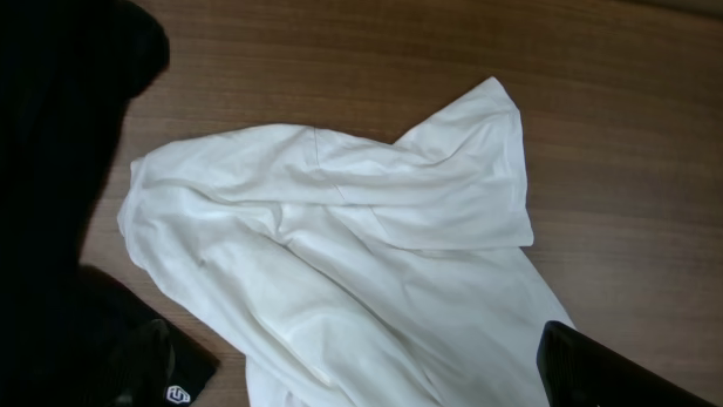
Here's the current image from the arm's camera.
<question>Find the depth of the spot at (547,92). Answer in cm. No need to be exact. Answer in a sentence.</question>
<answer>Its depth is about 38cm.</answer>
<question>Check which of the spot at (38,68) and the spot at (469,367) is farther from the camera. Answer in a sentence.</question>
<answer>The spot at (469,367) lies farther out.</answer>
<question>Give me the depth of the spot at (659,116). Answer in cm. No need to be exact. Tell me briefly.</question>
<answer>Looks like 40cm.</answer>
